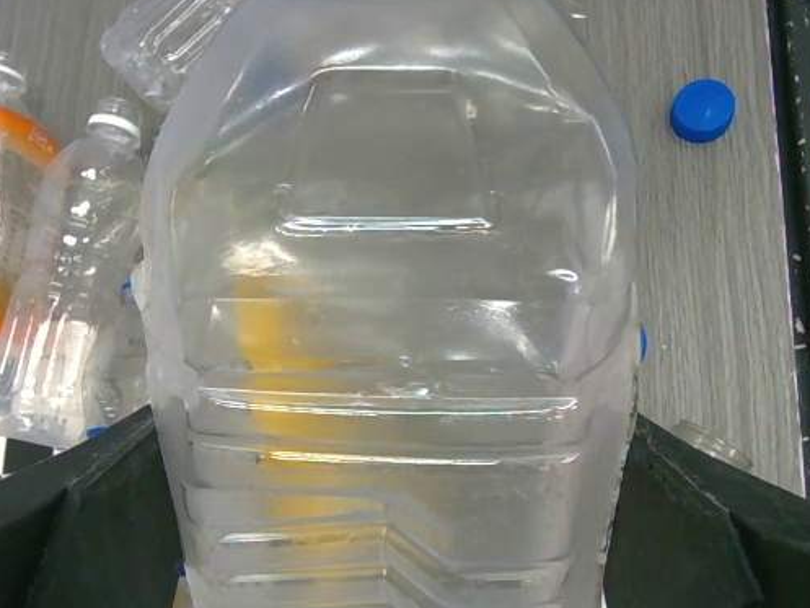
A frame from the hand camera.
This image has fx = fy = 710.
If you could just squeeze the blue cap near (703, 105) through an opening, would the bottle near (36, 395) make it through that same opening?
No.
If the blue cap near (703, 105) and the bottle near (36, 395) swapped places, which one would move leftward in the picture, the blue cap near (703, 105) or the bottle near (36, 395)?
The blue cap.
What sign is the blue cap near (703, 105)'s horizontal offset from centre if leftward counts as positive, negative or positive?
Negative.
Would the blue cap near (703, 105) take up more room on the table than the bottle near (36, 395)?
No.
